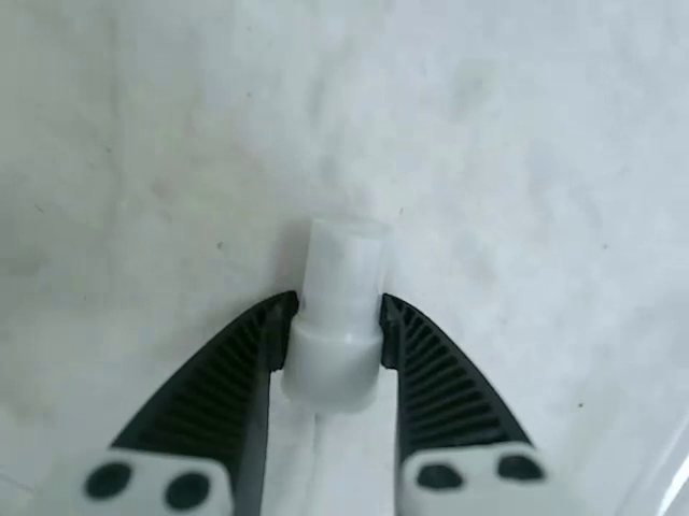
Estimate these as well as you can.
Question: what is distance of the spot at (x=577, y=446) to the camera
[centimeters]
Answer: About 15.6 centimeters.

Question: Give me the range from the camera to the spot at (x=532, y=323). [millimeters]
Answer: About 144 millimeters.

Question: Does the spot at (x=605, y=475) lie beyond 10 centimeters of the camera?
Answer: Yes.

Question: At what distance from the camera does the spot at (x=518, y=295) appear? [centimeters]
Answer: About 14.1 centimeters.

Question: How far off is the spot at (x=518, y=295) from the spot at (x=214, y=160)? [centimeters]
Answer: About 9.2 centimeters.

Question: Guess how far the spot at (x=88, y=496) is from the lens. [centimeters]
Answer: About 7.1 centimeters.

